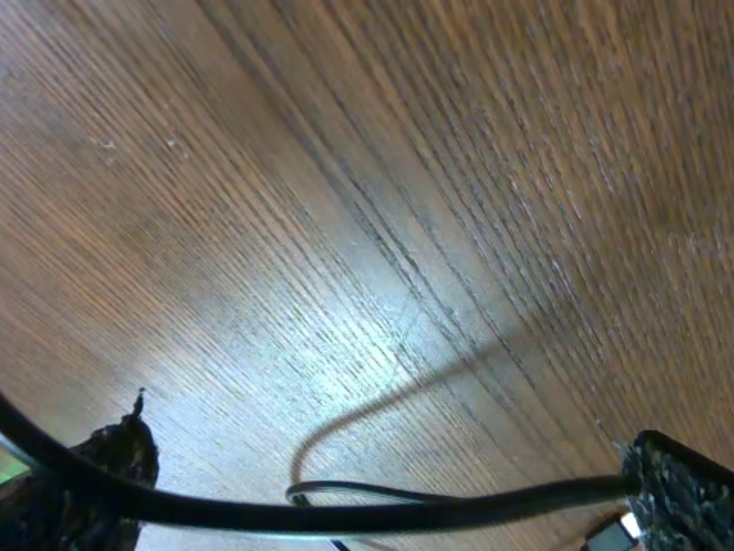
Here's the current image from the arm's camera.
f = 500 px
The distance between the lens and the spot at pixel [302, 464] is 17.4 centimetres.
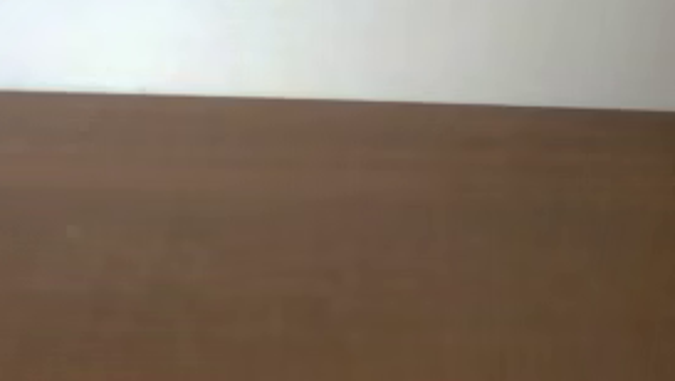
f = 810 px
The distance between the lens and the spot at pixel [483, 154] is 55.3 centimetres.
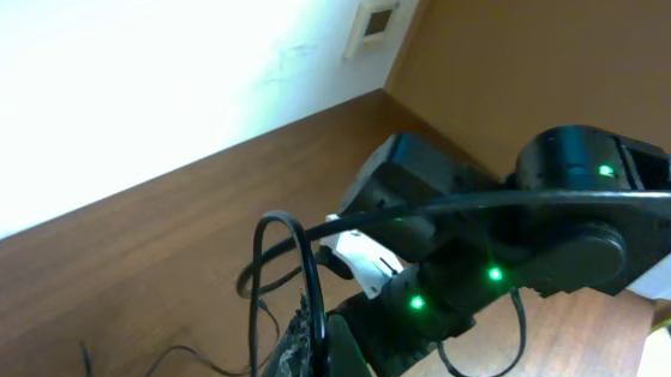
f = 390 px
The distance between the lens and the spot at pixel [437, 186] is 22.9 centimetres.
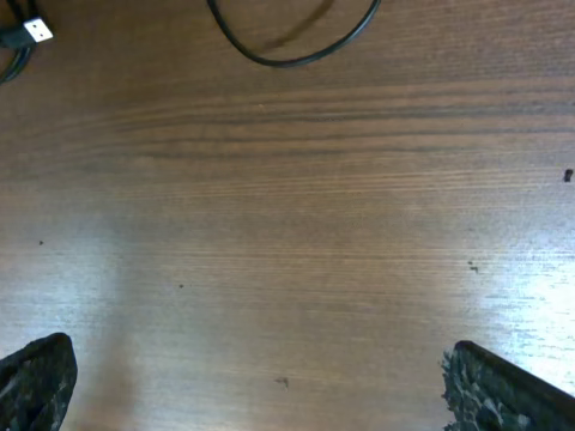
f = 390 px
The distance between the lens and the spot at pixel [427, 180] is 23.1 centimetres.
